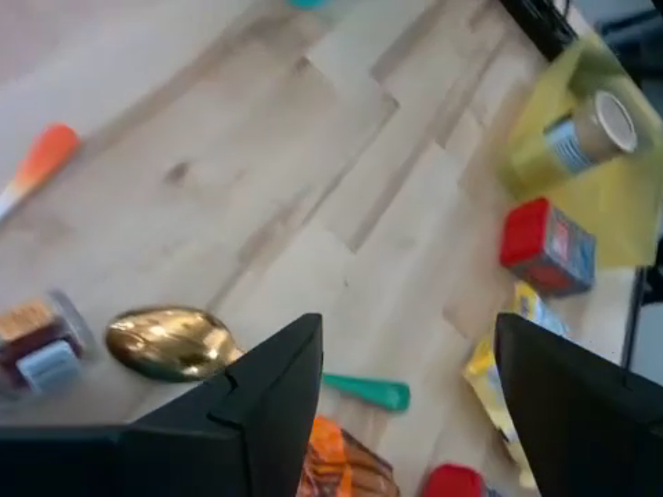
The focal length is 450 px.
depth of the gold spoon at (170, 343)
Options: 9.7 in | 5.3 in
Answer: 9.7 in
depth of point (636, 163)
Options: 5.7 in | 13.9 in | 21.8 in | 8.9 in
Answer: 21.8 in
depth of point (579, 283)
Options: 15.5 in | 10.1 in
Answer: 15.5 in
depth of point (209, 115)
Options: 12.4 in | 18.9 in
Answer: 12.4 in
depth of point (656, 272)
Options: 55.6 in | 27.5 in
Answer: 27.5 in
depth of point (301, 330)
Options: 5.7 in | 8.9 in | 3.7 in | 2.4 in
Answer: 3.7 in
